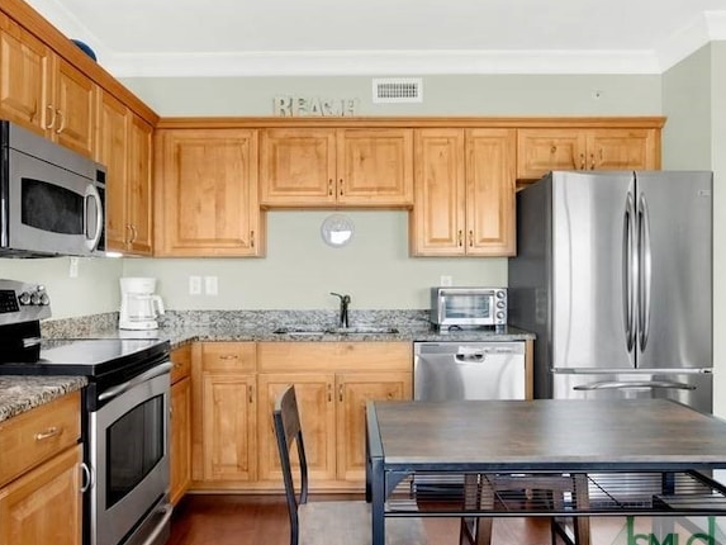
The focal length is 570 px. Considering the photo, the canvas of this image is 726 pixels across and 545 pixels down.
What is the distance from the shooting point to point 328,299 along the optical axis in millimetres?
3832

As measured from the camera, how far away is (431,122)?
11.6 ft

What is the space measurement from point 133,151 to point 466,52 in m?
2.18

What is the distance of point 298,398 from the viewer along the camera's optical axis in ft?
10.6

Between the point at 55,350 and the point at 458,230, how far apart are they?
2336 millimetres

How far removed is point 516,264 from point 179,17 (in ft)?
8.16

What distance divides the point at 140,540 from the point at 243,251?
1791 millimetres

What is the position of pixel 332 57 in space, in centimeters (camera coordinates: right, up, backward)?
(-20, 140, -371)

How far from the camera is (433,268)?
386cm

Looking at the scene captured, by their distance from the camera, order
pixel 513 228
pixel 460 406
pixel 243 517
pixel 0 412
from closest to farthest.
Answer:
1. pixel 0 412
2. pixel 460 406
3. pixel 243 517
4. pixel 513 228

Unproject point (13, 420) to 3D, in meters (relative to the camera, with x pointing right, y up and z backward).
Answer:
(-0.91, -0.38, -1.45)

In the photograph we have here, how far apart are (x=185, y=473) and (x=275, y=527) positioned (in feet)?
2.03

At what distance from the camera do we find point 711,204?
10.1ft

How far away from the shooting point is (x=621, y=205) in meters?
3.06

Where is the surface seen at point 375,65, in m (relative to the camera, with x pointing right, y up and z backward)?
(0.08, 1.36, -3.76)

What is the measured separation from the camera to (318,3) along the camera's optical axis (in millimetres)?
3026

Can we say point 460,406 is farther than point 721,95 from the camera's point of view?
No

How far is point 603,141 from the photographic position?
364 cm

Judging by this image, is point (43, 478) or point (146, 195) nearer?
point (43, 478)

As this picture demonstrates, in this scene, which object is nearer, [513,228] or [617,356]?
[617,356]

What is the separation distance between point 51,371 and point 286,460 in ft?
2.77

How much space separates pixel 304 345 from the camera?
325 centimetres

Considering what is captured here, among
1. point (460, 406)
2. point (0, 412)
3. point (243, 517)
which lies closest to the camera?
point (0, 412)
